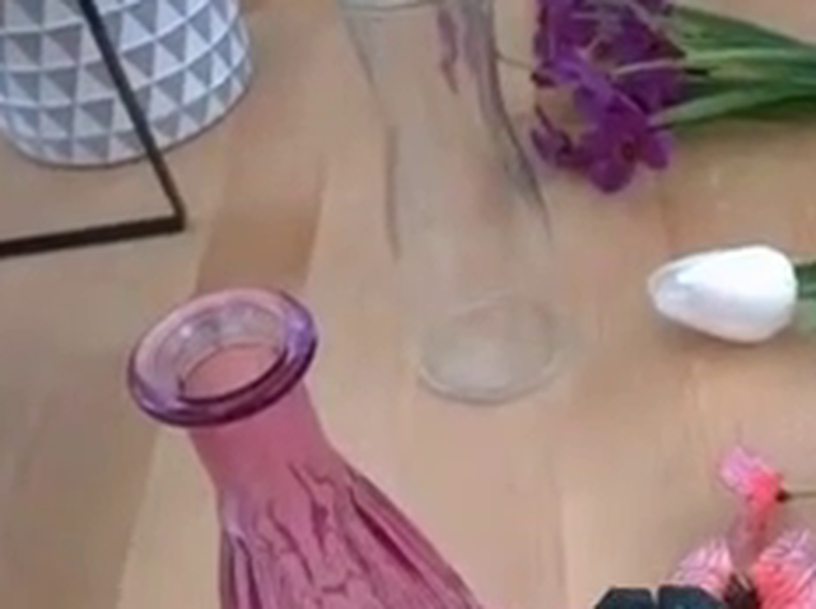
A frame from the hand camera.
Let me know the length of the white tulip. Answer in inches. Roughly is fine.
Along its longest axis, the white tulip measures 2 in.
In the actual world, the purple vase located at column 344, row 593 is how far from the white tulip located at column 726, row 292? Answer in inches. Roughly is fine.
The 3D distance between the purple vase located at column 344, row 593 and the white tulip located at column 726, row 292 comes to 7 in.
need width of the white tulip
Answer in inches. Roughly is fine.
Side to side, the width of the white tulip is about 1 in.
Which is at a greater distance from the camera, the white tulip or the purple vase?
Of the white tulip and the purple vase, the one with the larger depth is the white tulip.
